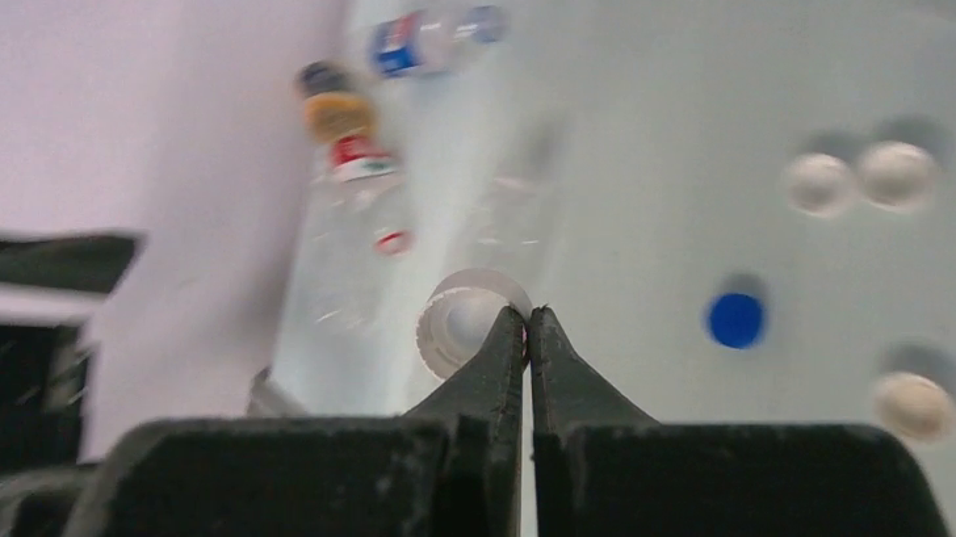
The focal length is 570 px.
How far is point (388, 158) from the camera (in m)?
0.616
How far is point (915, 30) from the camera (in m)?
0.274
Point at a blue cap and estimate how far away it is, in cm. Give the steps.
Location: (736, 317)
Opposite edges: (707, 321), (763, 321)
Size in pixels = 763 - 707 = 56 px
True size: about 3.1 cm
Depth = focal length * true size / size in pixels = 570 * 3.1 / 56 = 31.6 cm
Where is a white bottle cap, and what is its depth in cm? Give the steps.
Location: (821, 185)
Opposite edges: (814, 153), (826, 216)
Size in pixels = sqrt((826 - 814)^2 + (216 - 153)^2) = 64 px
True size: about 3.3 cm
Depth = focal length * true size / size in pixels = 570 * 3.3 / 64 = 29.4 cm
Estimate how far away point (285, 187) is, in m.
0.807
